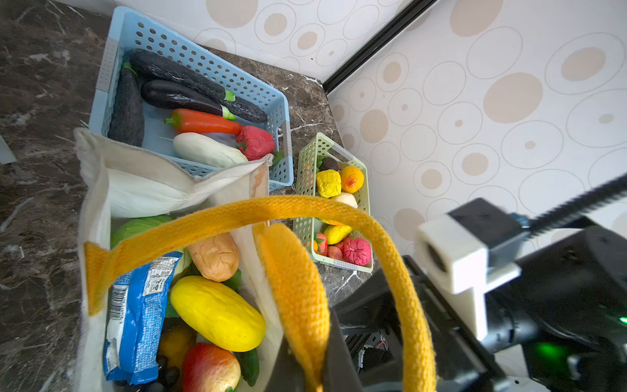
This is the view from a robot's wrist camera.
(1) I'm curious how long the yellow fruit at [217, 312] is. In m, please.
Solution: Approximately 0.122 metres.
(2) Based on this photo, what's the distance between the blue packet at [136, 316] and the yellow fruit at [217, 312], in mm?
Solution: Approximately 79 millimetres.
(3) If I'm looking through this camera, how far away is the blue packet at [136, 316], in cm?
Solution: Approximately 22.7 centimetres.
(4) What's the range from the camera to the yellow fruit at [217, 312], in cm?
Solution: Approximately 25.3 centimetres.
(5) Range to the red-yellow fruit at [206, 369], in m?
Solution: Approximately 0.248 metres.
